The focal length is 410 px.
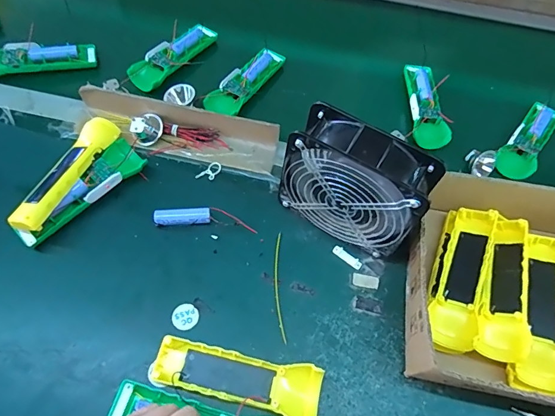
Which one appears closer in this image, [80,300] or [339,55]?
[80,300]

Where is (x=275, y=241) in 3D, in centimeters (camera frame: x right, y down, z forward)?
(-0.3, 4.0, 50.0)

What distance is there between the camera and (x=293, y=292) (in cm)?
47.5

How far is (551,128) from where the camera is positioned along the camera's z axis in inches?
24.27

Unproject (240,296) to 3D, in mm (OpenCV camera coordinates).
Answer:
(-42, 99, 468)

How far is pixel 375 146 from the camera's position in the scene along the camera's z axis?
39.8cm

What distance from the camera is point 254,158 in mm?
556

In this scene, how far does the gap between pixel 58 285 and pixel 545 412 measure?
0.527 m

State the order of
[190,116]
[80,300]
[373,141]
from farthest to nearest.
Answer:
[190,116], [80,300], [373,141]

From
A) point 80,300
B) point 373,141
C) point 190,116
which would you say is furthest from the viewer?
point 190,116

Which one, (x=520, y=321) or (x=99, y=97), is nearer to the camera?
(x=520, y=321)

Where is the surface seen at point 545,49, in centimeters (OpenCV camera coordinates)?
(57.8, -34.3, 87.3)

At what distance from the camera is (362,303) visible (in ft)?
1.554

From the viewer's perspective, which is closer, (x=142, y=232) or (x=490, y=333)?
(x=490, y=333)

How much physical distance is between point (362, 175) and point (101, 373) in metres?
0.329

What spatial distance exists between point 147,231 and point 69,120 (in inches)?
8.54

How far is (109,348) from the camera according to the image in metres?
0.433

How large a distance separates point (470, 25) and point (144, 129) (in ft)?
2.384

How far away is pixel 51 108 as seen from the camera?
57.1cm

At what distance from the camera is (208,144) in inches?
21.76

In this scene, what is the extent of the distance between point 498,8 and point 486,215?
555 millimetres

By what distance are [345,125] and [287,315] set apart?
0.711ft

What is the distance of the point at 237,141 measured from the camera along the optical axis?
0.554 metres
